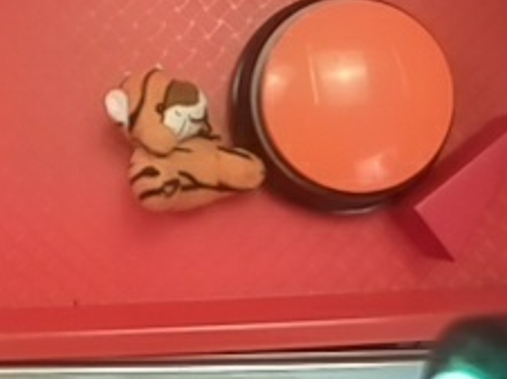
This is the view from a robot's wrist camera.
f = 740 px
width across the orange button:
3 inches
3D dist the orange button seen at (355, 81) to the little tiger seen at (187, 167):
3 inches
